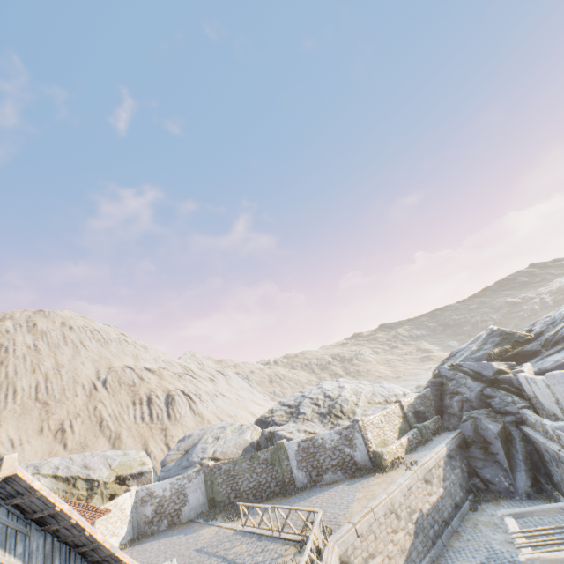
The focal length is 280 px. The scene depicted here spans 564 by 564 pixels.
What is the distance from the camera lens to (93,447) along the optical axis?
39875mm

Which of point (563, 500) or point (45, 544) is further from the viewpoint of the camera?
point (563, 500)

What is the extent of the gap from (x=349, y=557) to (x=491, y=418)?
48.5 feet

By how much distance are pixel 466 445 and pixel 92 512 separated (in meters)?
24.3

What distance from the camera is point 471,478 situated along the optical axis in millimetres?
19312

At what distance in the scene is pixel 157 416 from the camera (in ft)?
156

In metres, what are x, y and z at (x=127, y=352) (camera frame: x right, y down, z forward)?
(-41.54, 18.82, 75.75)

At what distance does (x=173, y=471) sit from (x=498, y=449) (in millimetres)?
24949

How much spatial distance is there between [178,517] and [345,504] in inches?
543

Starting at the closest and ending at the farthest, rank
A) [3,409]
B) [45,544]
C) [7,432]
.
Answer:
[45,544] < [7,432] < [3,409]

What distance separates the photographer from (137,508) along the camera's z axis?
21172 mm

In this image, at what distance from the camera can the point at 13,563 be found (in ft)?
16.8

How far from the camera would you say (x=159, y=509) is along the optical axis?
21.1 meters

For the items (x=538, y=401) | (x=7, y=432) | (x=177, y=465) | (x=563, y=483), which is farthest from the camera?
(x=7, y=432)

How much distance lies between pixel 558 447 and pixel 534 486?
5.28m

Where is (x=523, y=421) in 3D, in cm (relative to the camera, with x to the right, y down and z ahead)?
(1567, 905, 1827)

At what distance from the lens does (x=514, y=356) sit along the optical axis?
85.3 feet

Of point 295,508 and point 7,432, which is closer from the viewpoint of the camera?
point 295,508

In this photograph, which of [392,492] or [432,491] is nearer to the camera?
[392,492]

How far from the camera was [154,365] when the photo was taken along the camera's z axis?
73.8 metres

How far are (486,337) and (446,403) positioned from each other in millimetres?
9489

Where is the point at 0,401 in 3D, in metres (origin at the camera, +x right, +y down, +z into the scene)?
(-44.68, 18.95, 44.75)

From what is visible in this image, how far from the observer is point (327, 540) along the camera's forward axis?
11.3 m
